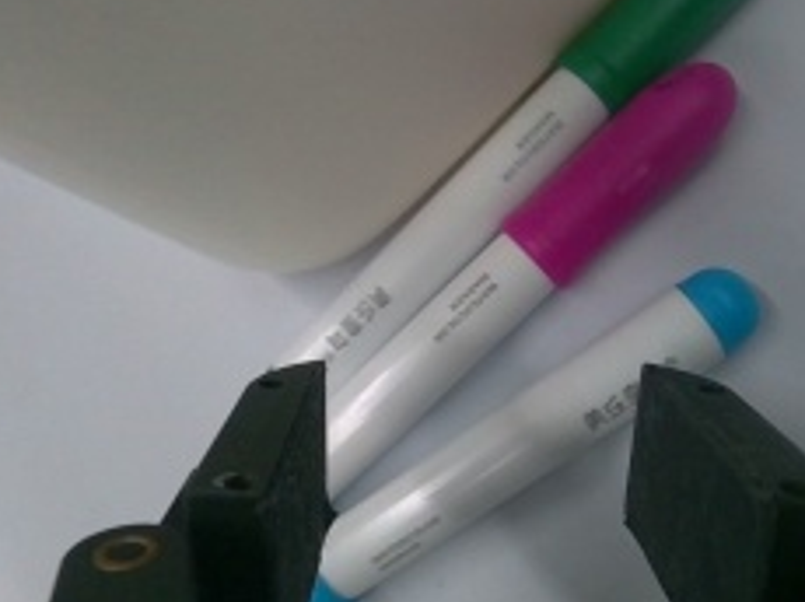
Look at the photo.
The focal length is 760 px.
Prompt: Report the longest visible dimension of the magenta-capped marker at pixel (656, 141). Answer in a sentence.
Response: The longest measurement of the magenta-capped marker at pixel (656, 141) is around 1.8 inches.

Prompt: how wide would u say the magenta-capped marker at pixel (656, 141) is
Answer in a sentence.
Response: The magenta-capped marker at pixel (656, 141) is approximately 0.6 inches in width.

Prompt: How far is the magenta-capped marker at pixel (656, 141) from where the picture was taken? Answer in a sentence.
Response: The magenta-capped marker at pixel (656, 141) sits 5.3 inches from the camera.

